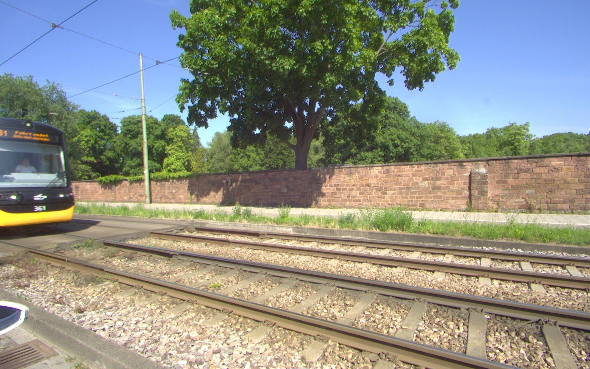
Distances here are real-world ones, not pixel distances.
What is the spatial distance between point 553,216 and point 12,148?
18.2 m

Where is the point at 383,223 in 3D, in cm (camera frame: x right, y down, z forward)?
(251, 92, 859)

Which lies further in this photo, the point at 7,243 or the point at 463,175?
the point at 463,175

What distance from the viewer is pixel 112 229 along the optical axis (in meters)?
9.95

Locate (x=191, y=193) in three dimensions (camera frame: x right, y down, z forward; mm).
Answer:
(-7198, 232, 20964)

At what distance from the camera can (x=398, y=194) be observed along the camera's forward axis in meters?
13.6

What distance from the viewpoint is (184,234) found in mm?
10320

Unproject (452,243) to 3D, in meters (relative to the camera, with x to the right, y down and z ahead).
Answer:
(3.71, 1.21, 7.13)

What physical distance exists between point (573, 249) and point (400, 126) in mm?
50488

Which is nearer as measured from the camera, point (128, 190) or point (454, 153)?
point (128, 190)

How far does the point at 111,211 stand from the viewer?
50.4 ft

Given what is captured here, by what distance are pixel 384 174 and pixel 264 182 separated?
693cm

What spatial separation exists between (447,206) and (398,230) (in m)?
5.51

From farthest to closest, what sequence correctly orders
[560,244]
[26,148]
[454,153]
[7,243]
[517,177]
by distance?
[454,153] → [517,177] → [26,148] → [7,243] → [560,244]

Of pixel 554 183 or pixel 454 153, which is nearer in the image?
pixel 554 183

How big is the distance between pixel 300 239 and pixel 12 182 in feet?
30.6

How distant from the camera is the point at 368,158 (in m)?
49.9

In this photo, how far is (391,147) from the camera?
4931 centimetres

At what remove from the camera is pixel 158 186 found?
75.4 ft

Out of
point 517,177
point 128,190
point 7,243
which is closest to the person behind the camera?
point 7,243

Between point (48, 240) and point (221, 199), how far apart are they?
11.6 metres

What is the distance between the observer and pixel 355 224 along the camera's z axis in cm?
887

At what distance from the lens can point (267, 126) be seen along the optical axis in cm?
1586
